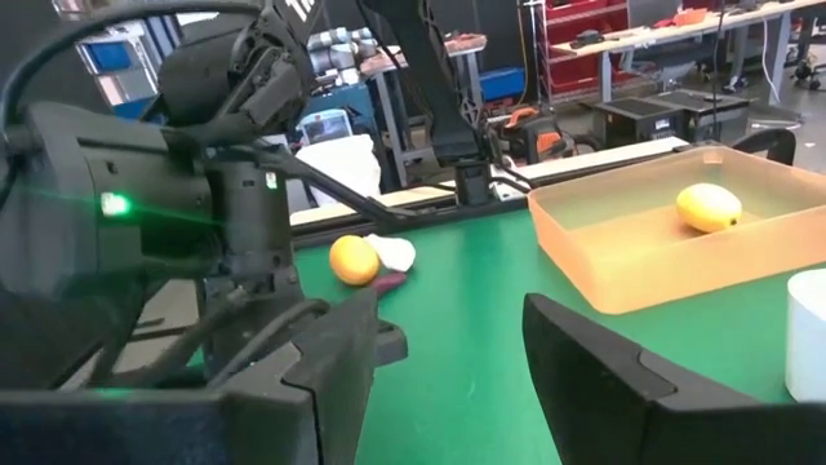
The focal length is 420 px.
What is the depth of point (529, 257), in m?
0.519
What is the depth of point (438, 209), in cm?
66.4
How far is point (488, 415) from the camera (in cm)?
32.6
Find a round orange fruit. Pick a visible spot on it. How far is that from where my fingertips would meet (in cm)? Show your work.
Where the fingertips would meet: at (456, 306), depth ~ 10.9 cm
Round orange fruit: at (354, 257), depth ~ 52.8 cm
Forward = object depth - fingertip depth = 52.8 - 10.9 = 41.9 cm
Right of the fingertips ~ -8.7 cm
Down from the fingertips ~ 1.0 cm
Distance = sqrt(forward**2 + right**2 + down**2) = sqrt(41.9**2 + (-8.7)**2 + 1.0**2) = 42.8 cm
